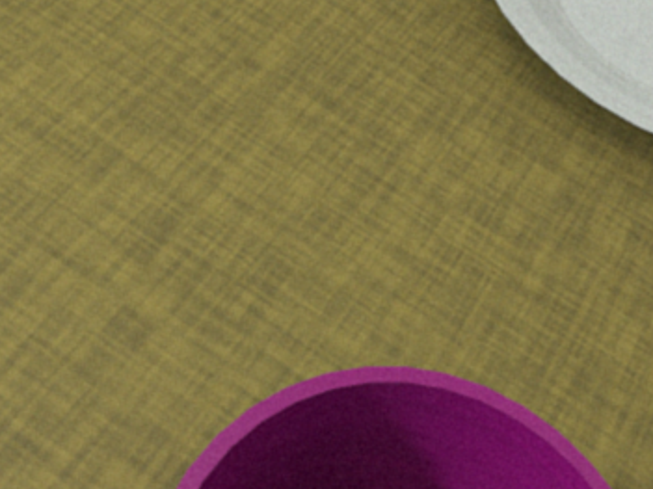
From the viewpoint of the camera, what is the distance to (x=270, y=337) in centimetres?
26.0

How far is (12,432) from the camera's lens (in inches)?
9.06

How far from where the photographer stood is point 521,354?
275mm

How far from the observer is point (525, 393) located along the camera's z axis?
10.53 inches
